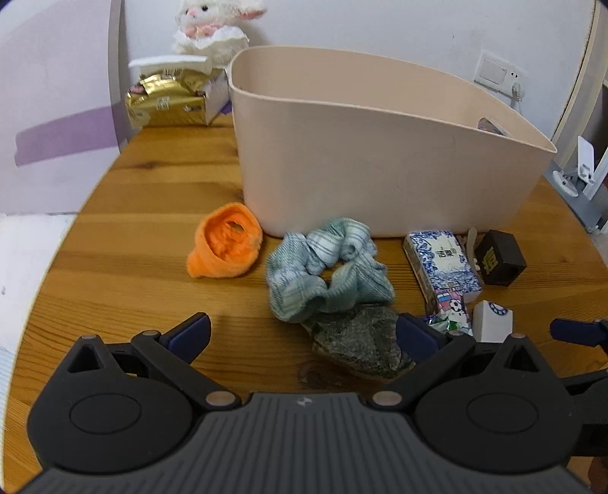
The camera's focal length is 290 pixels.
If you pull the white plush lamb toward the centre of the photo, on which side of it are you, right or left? right
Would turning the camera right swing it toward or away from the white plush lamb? away from
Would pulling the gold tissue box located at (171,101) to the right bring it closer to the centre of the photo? yes
